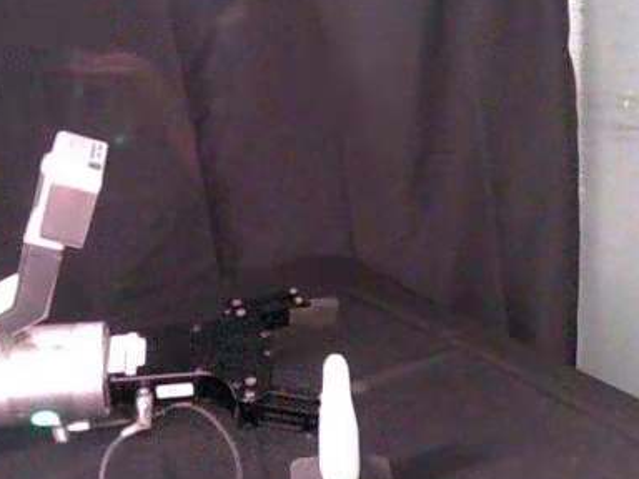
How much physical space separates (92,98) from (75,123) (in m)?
0.036

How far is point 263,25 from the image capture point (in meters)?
0.813

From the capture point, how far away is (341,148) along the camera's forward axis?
35.10 inches

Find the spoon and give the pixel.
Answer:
[335,416]

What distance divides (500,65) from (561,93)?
8.6 centimetres

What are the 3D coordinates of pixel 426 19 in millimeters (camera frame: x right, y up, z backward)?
(137, 283, -842)

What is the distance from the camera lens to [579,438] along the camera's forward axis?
1.598 ft

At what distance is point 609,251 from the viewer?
895 mm

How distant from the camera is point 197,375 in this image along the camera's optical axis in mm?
386

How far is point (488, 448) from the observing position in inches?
19.17

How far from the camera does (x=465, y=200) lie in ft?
3.026

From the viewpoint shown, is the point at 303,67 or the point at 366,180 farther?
the point at 366,180

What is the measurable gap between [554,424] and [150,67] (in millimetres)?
586

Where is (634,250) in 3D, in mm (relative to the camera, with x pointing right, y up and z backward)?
(408, -14, -860)

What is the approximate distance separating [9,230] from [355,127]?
0.458 metres

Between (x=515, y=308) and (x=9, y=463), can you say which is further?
(x=515, y=308)

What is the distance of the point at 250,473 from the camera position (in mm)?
480

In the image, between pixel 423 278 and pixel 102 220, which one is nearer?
pixel 102 220
